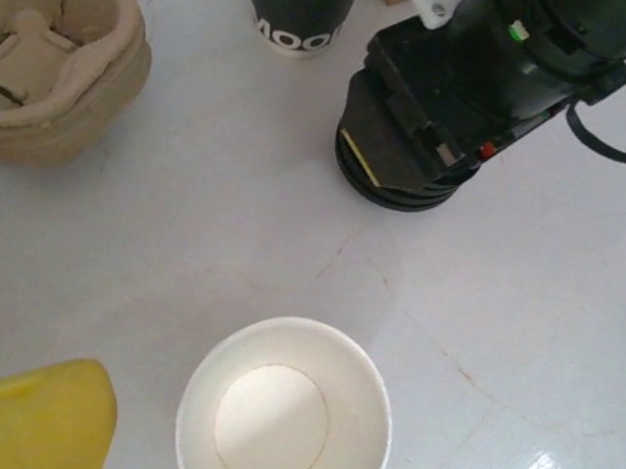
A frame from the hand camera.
How far left or right of the fingertips is the paper cup at x=281, y=422? No need to be exact. Reply in plain English.
0.06 m left or so.
What distance separates the paper cup at x=281, y=422 from the camera? No need to be exact. Reply in plain English.
0.31 m or so.
In the wrist cam, what up/down offset separates the end effector's pointing axis from the paper cup at x=281, y=422? No need to be exact. Reply in plain English.
Estimate: 0.18 m down.
